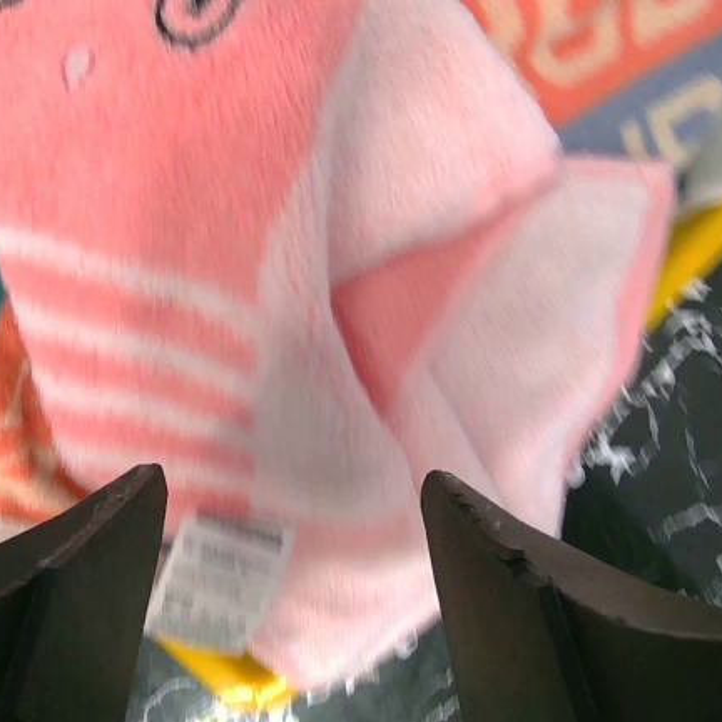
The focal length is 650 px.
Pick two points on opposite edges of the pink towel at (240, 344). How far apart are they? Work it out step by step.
Actual size ≈ 19.1 cm
Endpoints: (25, 344), (637, 344)
Size in the image = 637 − 25 = 612 px
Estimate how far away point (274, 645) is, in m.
0.217
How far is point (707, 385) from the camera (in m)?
0.291
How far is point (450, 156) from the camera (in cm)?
15.4
